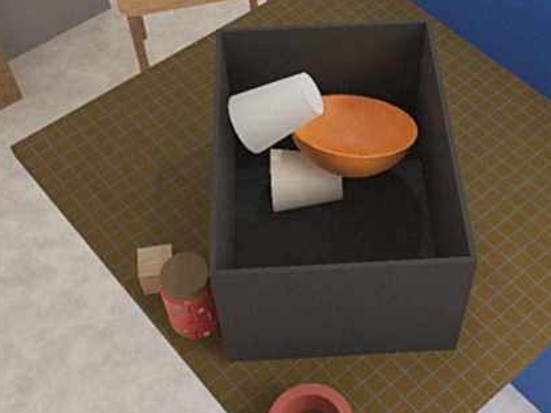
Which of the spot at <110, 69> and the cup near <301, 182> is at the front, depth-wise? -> the cup near <301, 182>
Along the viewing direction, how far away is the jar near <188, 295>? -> 1.060m
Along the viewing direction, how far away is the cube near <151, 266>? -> 1.168m
